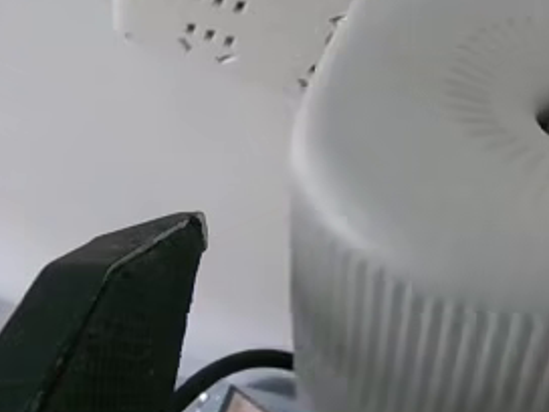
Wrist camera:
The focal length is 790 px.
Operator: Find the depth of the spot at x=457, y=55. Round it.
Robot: About 8 cm
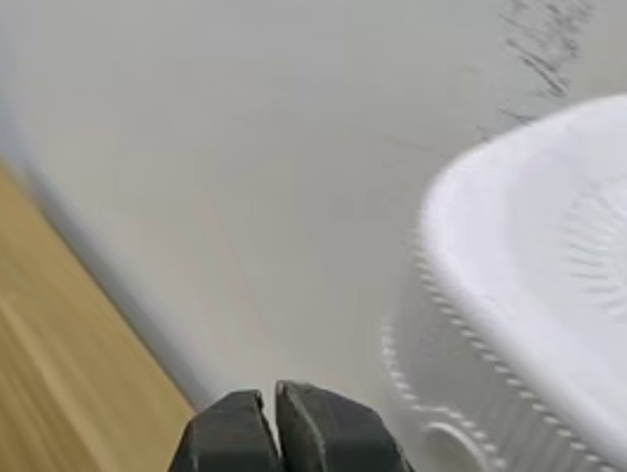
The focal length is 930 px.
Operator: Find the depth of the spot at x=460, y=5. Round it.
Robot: About 22 cm
